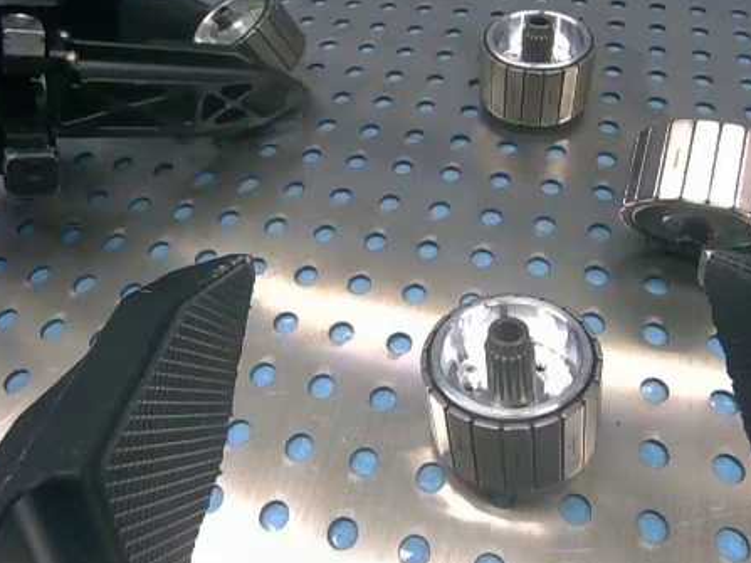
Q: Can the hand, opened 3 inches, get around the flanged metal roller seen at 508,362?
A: Yes.
